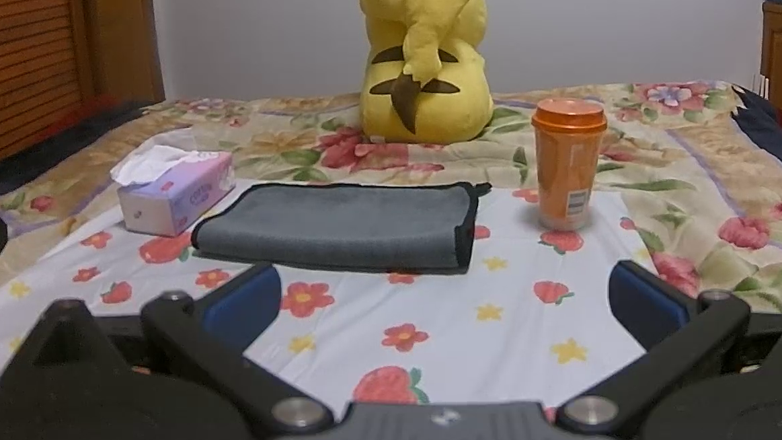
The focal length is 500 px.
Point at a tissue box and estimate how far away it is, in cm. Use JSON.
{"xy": [163, 206], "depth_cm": 51.0}
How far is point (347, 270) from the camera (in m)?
0.470
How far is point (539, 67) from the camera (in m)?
1.844
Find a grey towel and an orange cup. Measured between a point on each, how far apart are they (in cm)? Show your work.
Grey towel: pixel (357, 228), depth ≈ 52.8 cm
Orange cup: pixel (570, 128), depth ≈ 49.3 cm
Offset in the image plane ≈ 24.6 cm
Depth offset = 52.8 − 49.3 = 3.5 cm
Distance = √(offset in the image plane² + depth offset²) = √(24.6² + 3.5²) = 24.8 cm
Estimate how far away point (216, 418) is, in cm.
5.1
